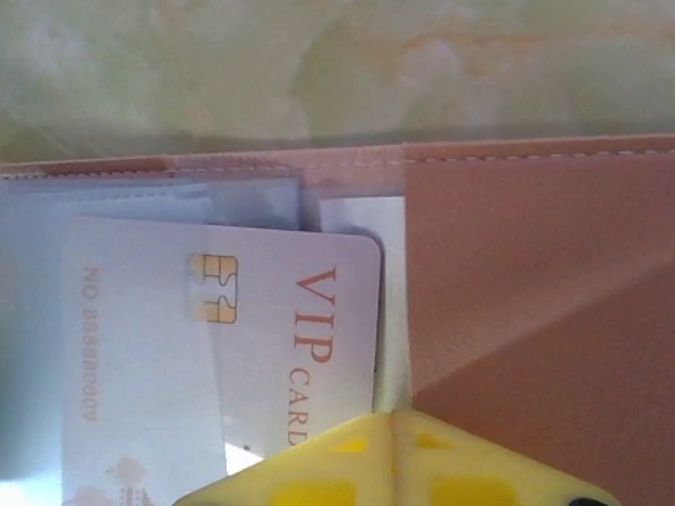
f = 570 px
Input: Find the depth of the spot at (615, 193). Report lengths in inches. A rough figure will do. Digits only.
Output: 3
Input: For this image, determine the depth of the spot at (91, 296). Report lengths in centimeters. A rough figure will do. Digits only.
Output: 11
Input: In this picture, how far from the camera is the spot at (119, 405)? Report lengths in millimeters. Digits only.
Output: 111
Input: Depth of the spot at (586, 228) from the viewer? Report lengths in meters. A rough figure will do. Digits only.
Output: 0.08
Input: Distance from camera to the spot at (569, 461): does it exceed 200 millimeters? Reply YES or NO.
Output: NO
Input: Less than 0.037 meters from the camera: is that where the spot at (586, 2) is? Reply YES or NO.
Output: NO
